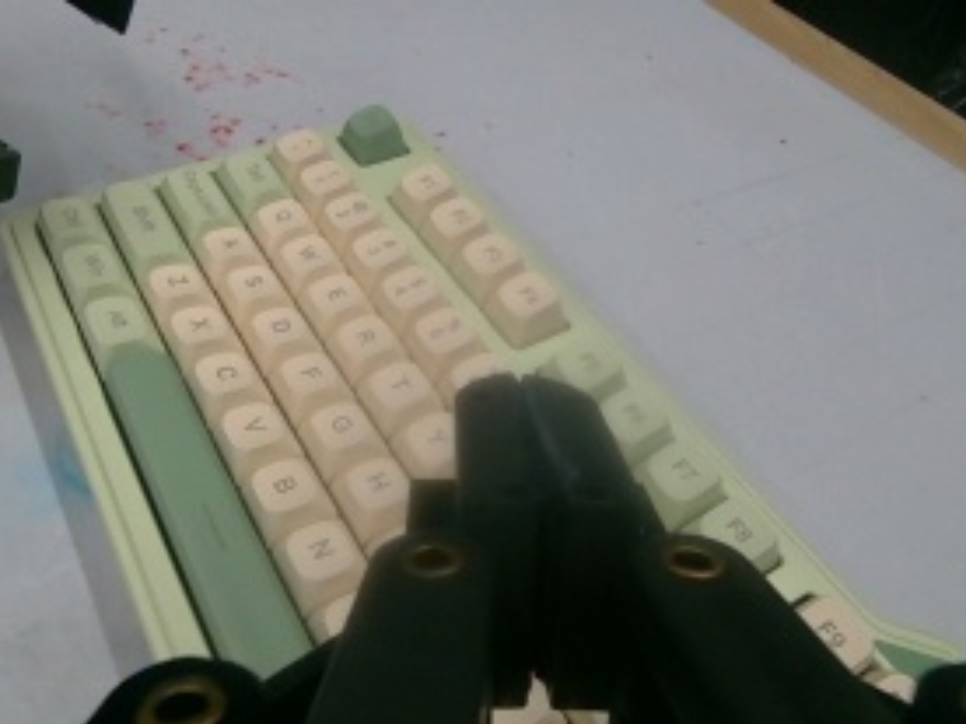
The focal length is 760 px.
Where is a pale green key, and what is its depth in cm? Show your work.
Location: (253, 627)
Endpoints: (162, 526), (235, 492)
Size in pixels = √((235 - 162)² + (526 - 492)²) = 81 px
Actual size ≈ 1.7 cm
Depth = focal length × actual size / size in pixels = 760 × 1.7 / 81 = 16.0 cm
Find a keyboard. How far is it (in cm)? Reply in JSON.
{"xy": [274, 292], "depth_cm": 21.4}
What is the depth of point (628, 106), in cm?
36.7
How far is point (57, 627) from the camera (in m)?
0.177
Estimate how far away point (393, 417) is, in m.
0.192
